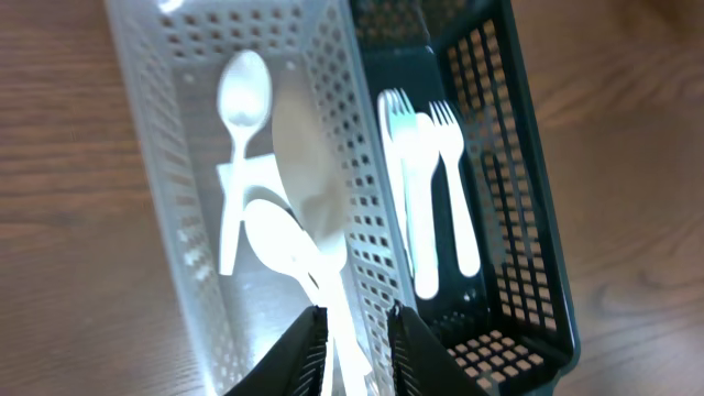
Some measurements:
Lining the jaws up with the white basket at <179, 39> requires a translation of 11.3 centimetres to the left and 6.4 centimetres up.
Measured at the fingertips, my distance to the spoon at <245, 80> is 23.2 centimetres.
The white basket at <179, 39> lies ahead of the gripper tips, along the gripper axis, by 18.1 centimetres.
